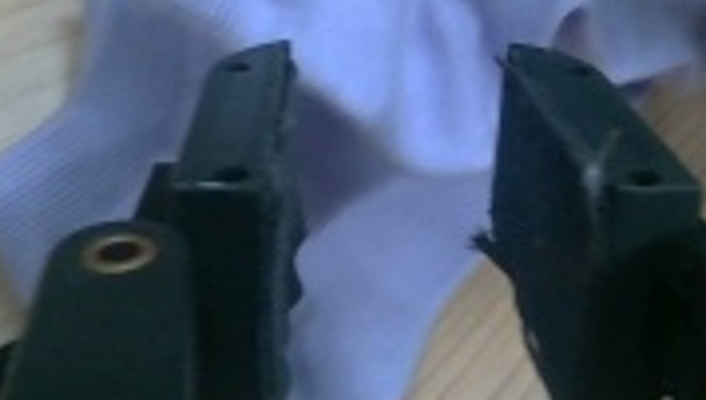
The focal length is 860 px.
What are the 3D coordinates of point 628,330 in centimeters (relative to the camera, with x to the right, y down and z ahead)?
(2.2, 1.0, 7.3)

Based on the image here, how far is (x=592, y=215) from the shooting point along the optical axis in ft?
0.232

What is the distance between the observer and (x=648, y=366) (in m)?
0.073

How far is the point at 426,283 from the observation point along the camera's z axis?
15.9cm

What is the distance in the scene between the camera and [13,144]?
0.136m

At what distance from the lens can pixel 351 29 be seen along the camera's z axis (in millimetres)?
107

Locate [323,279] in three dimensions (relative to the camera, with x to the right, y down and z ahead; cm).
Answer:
(-0.5, 1.3, 14.8)

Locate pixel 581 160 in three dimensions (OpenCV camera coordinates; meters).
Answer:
(0.019, -0.004, 0.074)

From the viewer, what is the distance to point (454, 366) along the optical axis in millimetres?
158

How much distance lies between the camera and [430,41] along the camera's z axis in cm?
12.6

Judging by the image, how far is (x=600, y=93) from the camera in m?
0.083

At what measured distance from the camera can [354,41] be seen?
0.106m

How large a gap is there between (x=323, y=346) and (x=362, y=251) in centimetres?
2.1
